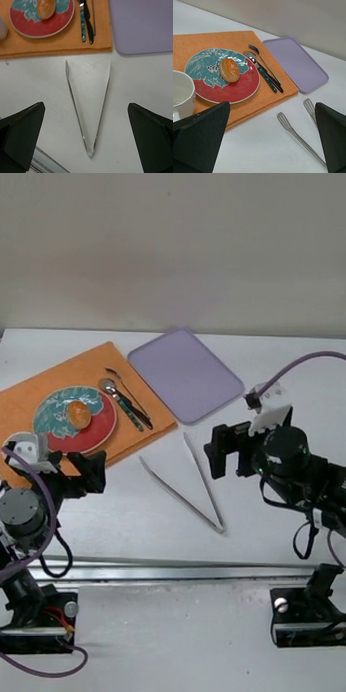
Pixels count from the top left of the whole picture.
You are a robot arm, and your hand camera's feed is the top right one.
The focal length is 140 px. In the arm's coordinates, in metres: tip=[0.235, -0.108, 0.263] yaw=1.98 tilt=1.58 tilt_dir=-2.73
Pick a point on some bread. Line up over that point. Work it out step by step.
Bread: pixel (230, 70)
Going straight down, the gripper lands at: (233, 159)
Gap right in the image ≈ -0.061 m
Gap up in the image ≈ 0.217 m
Image right, in the arm's axes = (cos(yaw), sin(yaw)) = (cos(1.98), sin(1.98)) = (-0.398, 0.917)
Image up, in the arm's axes = (-sin(yaw), cos(yaw)) = (-0.917, -0.398)
Move = gap right × image right + gap up × image up = -0.061 × (-0.398, 0.917) + 0.217 × (-0.917, -0.398) = (-0.175, -0.142) m
New position = tip + move = (0.235, -0.108) + (-0.175, -0.142) = (0.060, -0.250) m
Distance to move = √((-0.175)² + (-0.142)²) = 0.225 m
Lined up to begin with (within 0.02 m)? 0.225 ≥ 0.02, so no
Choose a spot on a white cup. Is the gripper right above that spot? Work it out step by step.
White cup: pixel (175, 93)
Going straight down, the gripper lands at: (233, 159)
Gap right in the image ≈ -0.155 m
Gap up in the image ≈ 0.105 m
Image right, in the arm's axes = (cos(yaw), sin(yaw)) = (cos(1.98), sin(1.98)) = (-0.398, 0.917)
Image up, in the arm's axes = (-sin(yaw), cos(yaw)) = (-0.917, -0.398)
Move = gap right × image right + gap up × image up = -0.155 × (-0.398, 0.917) + 0.105 × (-0.917, -0.398) = (-0.035, -0.184) m
New position = tip + move = (0.235, -0.108) + (-0.035, -0.184) = (0.200, -0.292) m
Distance to move = √((-0.035)² + (-0.184)²) = 0.187 m
Lined up (within 0.02 m)? 0.187 ≥ 0.02, so no
